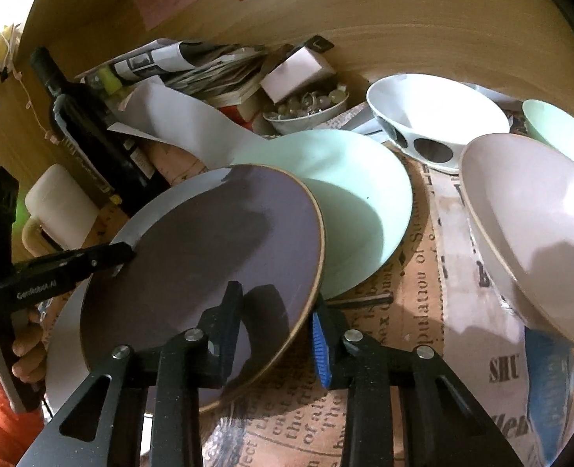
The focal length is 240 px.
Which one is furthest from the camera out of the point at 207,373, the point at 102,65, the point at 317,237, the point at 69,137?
the point at 102,65

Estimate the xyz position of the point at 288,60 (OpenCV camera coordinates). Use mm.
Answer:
(6, -185, 213)

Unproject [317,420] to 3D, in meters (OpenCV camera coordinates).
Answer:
(0.016, 0.088, 0.088)

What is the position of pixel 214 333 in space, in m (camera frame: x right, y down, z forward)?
(-0.025, 0.036, 0.078)

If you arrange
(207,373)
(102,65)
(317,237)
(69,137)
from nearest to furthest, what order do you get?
(207,373) < (317,237) < (69,137) < (102,65)

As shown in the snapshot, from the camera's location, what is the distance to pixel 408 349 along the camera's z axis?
0.102 meters

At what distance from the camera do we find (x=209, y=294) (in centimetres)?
14.4

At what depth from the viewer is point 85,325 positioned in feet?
0.398

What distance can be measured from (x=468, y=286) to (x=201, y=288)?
16.9 cm

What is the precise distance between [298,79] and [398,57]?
0.137m

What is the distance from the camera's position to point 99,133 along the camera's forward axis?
18.5cm

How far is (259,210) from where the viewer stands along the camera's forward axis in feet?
0.540

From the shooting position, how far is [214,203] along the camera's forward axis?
7.48 inches

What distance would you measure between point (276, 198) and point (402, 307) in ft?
0.342

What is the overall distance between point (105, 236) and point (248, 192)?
0.242m

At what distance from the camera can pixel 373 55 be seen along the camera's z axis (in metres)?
0.227

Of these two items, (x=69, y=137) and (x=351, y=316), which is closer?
(x=351, y=316)

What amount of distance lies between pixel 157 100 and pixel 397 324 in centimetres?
30.0

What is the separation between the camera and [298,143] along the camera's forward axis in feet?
0.794

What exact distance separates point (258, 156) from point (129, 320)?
0.662 feet

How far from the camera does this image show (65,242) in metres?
0.221

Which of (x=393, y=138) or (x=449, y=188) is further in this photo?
(x=393, y=138)

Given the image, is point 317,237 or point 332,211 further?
point 332,211
